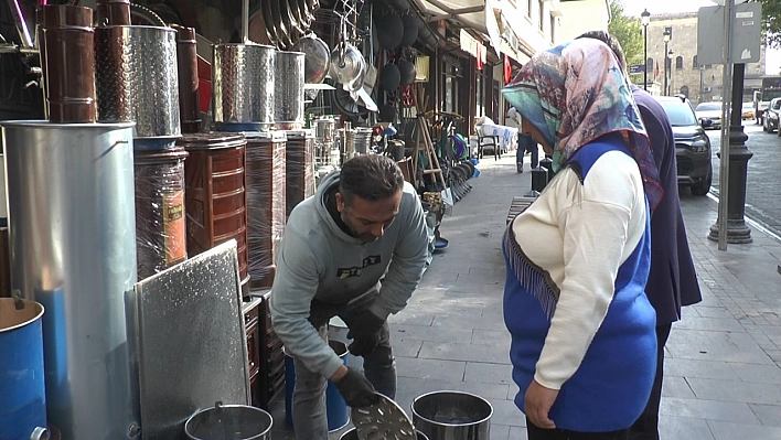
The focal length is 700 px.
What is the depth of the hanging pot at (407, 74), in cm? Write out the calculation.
Endpoints: (407, 60), (407, 85)
True size ≈ 35.6 cm
Size in pixels = 85 - 60 = 25 px
Distance = focal length × true size / size in pixels = 700 × 35.6 / 25 = 996.8 cm
